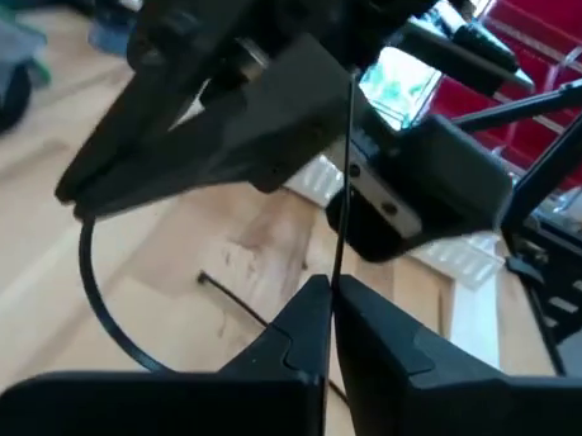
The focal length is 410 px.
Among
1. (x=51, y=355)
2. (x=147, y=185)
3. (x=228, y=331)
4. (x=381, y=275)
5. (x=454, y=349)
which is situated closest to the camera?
(x=454, y=349)

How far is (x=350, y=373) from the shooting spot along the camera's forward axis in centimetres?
8.2

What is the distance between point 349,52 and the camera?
14.6 centimetres

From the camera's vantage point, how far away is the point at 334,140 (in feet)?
0.442

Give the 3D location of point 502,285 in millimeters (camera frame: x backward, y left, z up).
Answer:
(-495, -254, -82)

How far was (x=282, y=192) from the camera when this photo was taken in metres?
0.467

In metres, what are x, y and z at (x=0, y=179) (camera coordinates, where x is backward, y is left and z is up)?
(-0.312, 0.226, 0.030)

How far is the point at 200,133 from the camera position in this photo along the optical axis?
4.25 inches

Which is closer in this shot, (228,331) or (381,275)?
(228,331)

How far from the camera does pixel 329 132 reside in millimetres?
133

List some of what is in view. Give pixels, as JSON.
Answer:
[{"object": "black ziptie", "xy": [345, 203]}]

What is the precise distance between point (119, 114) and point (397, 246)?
4.58 inches

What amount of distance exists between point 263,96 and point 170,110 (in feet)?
0.089

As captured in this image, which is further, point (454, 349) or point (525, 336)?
point (525, 336)

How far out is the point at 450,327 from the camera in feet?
1.292

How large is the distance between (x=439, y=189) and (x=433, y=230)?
0.022 m

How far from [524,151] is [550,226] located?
5.961 ft

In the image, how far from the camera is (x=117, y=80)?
506mm
